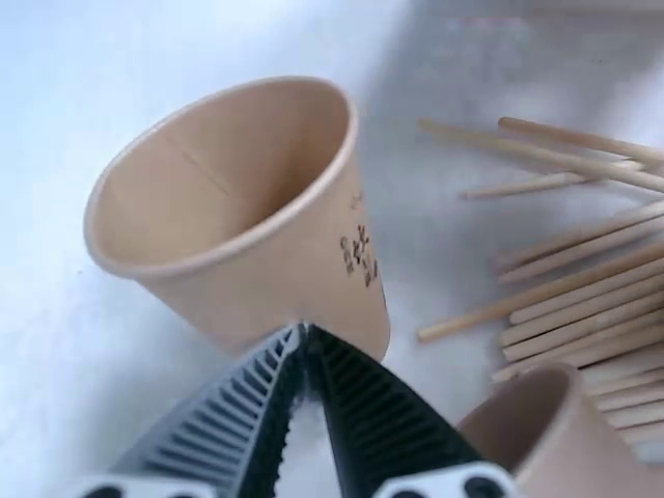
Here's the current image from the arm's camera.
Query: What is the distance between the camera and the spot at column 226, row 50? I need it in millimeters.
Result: approximately 224 mm
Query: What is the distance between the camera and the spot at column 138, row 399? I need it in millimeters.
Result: approximately 173 mm
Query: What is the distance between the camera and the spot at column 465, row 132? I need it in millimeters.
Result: approximately 186 mm
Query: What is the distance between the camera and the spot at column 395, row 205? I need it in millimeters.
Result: approximately 181 mm
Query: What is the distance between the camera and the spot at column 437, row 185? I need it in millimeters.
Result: approximately 181 mm
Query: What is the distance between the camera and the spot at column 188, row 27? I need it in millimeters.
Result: approximately 233 mm
